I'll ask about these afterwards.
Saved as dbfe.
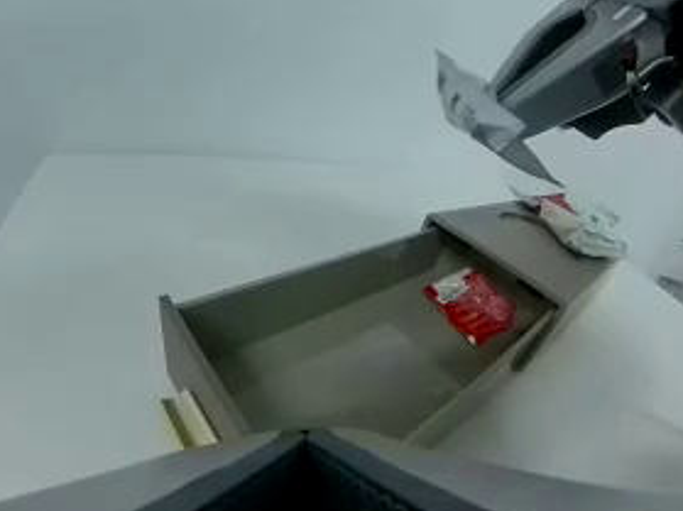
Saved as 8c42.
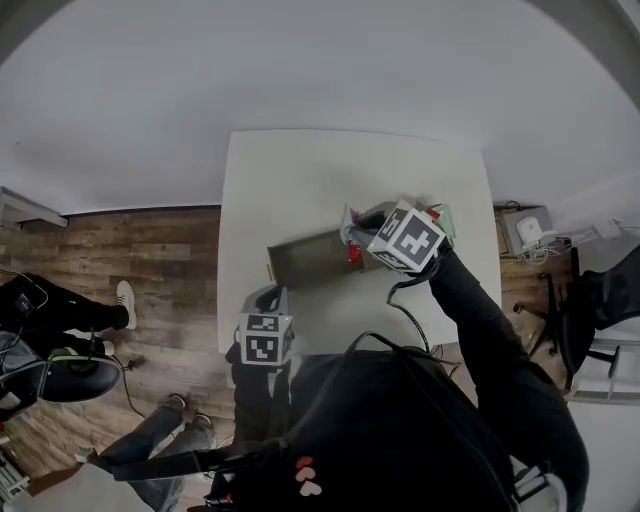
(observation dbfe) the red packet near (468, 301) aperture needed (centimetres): 6.0
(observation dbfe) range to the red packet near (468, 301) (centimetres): 26.1
